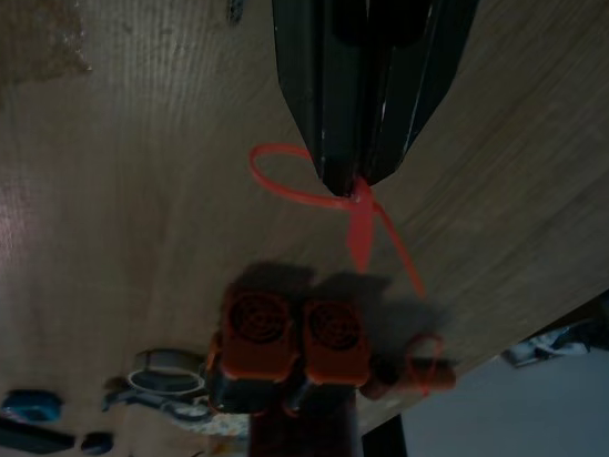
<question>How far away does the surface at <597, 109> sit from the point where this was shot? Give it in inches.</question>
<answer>Around 8.3 inches.</answer>
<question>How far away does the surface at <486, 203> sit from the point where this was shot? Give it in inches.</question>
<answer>Around 10.4 inches.</answer>
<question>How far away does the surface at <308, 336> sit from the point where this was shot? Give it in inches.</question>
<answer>Around 12.5 inches.</answer>
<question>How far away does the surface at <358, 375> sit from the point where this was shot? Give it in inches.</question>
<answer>Around 12.0 inches.</answer>
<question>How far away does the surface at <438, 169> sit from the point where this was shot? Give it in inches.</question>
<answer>Around 9.4 inches.</answer>
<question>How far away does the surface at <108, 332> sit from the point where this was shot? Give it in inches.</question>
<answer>Around 15.0 inches.</answer>
